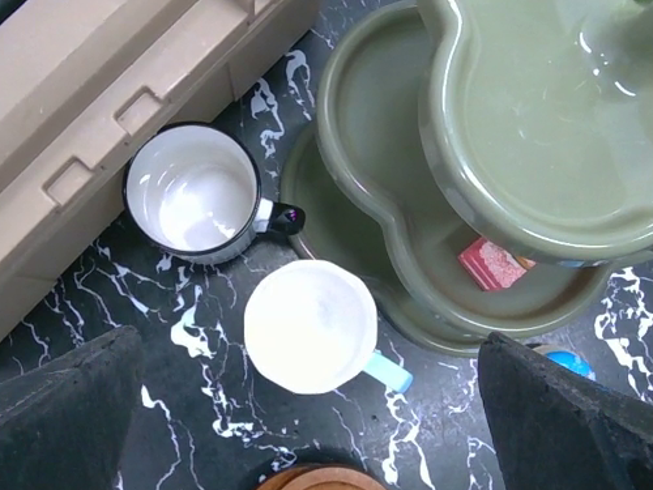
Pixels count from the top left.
When pixel (190, 430) and pixel (495, 316) are compared by distance to the camera, the closer is pixel (495, 316).
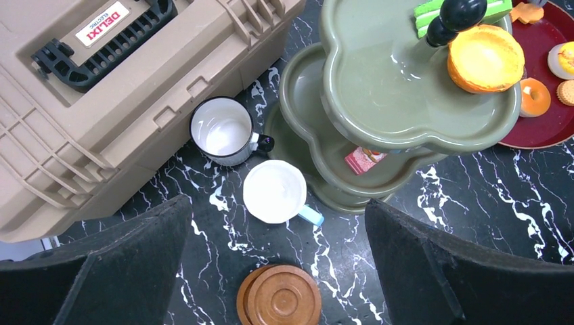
When pixel (460, 229) and pixel (19, 55) are compared by distance to the camera, the closer is pixel (19, 55).
